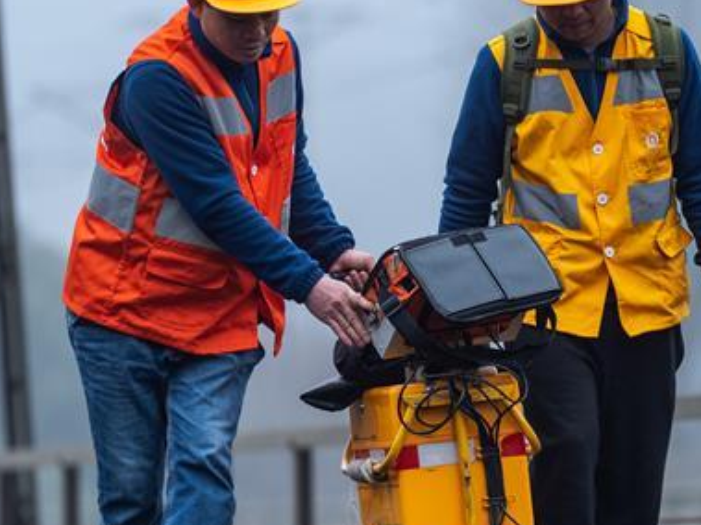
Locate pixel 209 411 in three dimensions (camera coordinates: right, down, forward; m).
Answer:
(-0.36, 0.38, 12.60)

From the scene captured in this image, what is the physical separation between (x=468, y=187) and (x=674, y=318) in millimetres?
654

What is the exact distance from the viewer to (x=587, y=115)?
1284cm

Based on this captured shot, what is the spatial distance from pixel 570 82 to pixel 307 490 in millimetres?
12932

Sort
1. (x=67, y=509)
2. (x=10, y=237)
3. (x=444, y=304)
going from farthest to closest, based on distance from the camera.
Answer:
(x=10, y=237) > (x=67, y=509) > (x=444, y=304)

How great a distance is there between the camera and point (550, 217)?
12846 mm

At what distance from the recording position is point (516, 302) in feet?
37.8

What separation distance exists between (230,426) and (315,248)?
848 mm

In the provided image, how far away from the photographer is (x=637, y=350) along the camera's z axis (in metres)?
12.9

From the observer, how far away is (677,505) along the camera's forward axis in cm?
5713

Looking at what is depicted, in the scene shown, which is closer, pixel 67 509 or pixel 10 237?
pixel 67 509

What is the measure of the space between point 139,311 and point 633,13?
1579 mm

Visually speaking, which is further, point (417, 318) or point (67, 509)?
point (67, 509)

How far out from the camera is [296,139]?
13380mm

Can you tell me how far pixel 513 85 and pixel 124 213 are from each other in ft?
3.53

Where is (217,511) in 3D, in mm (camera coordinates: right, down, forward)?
(-340, 634, 12581)

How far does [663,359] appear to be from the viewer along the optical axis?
1301cm

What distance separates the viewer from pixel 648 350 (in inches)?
510

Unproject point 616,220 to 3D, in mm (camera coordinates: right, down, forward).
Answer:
(688, -107, 12727)

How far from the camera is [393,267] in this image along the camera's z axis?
11.8 meters

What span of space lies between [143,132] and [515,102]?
1.03 m

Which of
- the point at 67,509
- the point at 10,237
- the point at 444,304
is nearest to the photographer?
the point at 444,304

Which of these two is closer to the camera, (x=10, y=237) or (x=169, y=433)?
(x=169, y=433)
